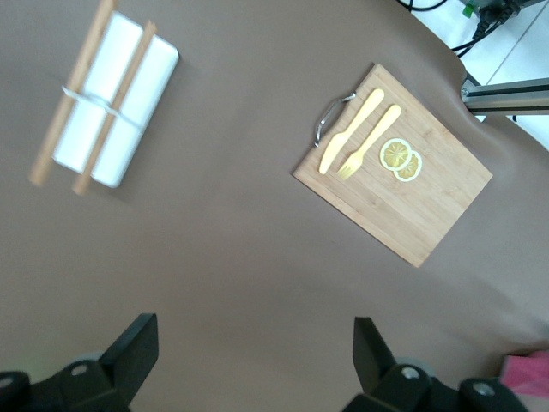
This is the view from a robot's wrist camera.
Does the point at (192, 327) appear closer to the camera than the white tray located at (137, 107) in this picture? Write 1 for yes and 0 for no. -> 0
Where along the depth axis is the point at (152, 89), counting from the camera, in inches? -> 20.2
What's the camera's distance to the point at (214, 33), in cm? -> 51.8
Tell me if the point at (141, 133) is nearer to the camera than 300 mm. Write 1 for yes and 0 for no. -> 0
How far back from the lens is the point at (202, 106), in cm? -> 54.2
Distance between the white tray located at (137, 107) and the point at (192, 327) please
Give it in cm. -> 40.8
